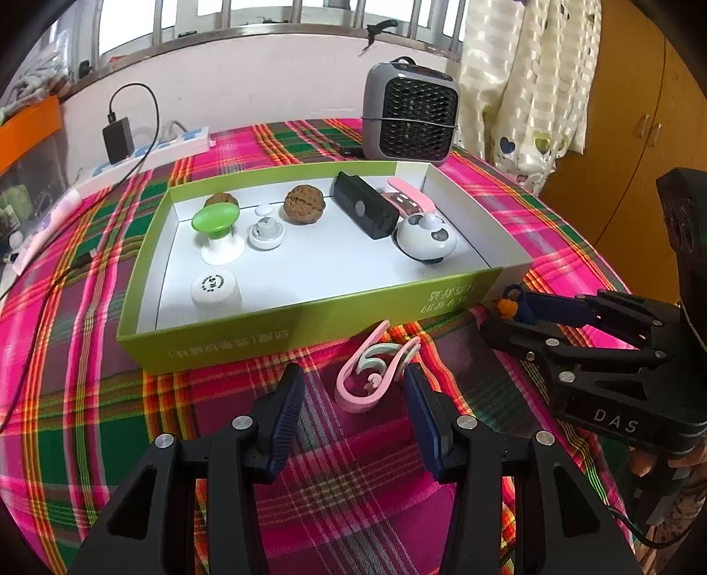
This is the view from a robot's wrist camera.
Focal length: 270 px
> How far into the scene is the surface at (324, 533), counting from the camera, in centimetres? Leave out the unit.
8.0
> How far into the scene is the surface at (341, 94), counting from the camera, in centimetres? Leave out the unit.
46.9
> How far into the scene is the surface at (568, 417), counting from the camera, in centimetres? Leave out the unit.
7.4
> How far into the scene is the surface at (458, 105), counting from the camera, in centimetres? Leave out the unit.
24.3
